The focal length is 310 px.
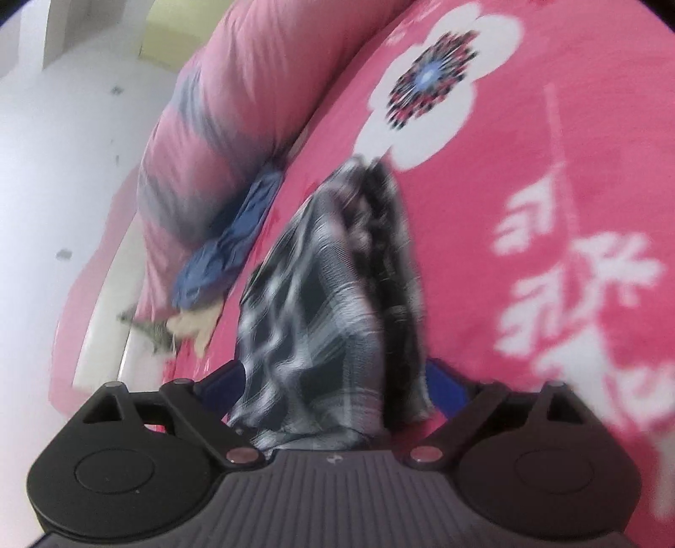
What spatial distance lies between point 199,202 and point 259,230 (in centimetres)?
18.4

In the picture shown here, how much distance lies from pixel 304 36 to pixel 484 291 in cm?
47.4

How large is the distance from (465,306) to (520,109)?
4.98 inches

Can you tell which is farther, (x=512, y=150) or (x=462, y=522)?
(x=512, y=150)

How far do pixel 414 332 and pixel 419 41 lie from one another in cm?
35.6

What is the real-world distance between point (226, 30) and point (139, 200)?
450 mm

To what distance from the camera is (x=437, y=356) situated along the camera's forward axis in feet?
0.449

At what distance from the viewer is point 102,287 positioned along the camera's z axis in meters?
1.068

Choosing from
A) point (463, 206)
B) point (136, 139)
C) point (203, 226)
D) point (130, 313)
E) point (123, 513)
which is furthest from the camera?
point (136, 139)

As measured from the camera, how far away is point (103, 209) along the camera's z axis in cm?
119.7

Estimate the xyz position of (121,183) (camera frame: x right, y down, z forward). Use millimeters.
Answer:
(-1088, -549, 1268)

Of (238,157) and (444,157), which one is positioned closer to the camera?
(444,157)

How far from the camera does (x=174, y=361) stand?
91.5 centimetres

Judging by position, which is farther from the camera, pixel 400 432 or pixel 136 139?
pixel 136 139

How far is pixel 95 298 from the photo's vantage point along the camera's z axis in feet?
3.417

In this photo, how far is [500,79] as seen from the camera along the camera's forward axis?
0.162 metres

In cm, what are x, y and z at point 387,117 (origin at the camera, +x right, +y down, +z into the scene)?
(5.4, -18.0, 29.0)

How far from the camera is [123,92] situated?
1.401 m

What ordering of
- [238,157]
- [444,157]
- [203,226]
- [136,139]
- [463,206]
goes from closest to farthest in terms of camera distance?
[463,206], [444,157], [238,157], [203,226], [136,139]

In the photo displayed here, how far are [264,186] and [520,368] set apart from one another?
591 mm

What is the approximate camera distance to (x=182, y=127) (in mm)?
517

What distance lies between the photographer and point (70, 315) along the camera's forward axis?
3.158ft

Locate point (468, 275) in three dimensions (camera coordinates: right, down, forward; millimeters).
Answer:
(63, -7, 141)
